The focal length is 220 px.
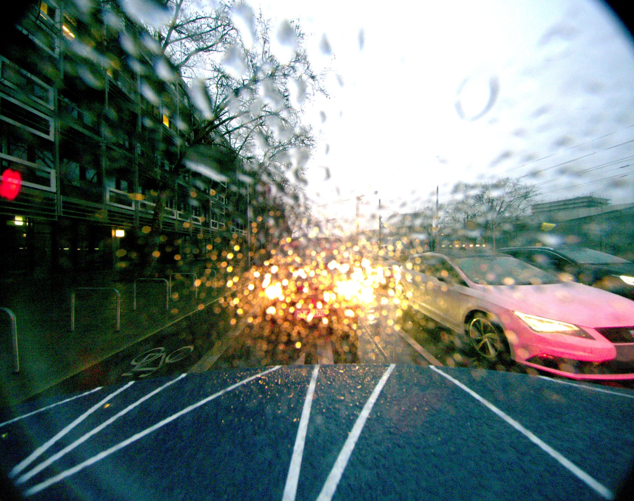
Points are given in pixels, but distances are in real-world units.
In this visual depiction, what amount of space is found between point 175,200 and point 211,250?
1145cm

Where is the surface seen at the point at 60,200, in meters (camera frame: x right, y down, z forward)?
(-13.05, -2.67, 11.29)

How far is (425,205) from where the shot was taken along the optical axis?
69.9 metres

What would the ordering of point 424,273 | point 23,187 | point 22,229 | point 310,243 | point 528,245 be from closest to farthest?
point 424,273
point 310,243
point 23,187
point 22,229
point 528,245

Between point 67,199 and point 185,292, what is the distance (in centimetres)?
897

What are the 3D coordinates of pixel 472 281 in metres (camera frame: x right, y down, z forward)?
(3.09, 0.58, 4.45)

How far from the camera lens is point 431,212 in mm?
70351

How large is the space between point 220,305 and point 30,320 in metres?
4.26

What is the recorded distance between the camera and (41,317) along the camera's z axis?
5677mm

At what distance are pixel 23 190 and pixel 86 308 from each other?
805cm

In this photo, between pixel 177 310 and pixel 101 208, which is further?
pixel 101 208

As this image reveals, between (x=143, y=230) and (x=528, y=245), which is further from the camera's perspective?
(x=528, y=245)

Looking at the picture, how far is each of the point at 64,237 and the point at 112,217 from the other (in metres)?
4.06

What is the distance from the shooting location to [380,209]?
124 feet

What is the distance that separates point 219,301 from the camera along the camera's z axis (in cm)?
775

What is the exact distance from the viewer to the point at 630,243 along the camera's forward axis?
29066 mm

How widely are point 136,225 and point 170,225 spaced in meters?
4.01

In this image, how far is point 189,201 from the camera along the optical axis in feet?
77.0

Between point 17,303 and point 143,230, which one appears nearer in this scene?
point 17,303

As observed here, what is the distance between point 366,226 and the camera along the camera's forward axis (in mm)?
42716

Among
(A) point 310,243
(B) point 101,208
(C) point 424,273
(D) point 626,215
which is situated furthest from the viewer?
(D) point 626,215

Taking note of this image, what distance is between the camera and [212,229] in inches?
1143

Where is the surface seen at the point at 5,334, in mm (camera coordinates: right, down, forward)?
(-6416, 1662, 4566)
